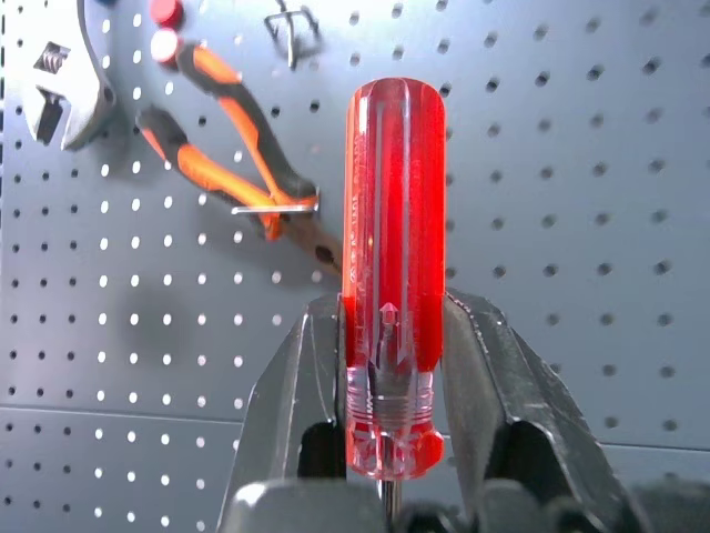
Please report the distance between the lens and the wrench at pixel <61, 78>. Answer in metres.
0.271
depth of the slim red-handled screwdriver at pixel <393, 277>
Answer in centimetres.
9.7
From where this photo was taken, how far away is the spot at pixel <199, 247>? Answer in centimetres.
26.3
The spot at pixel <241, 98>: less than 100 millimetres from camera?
No
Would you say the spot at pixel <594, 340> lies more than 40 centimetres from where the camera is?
No
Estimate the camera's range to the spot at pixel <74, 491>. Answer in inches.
11.2
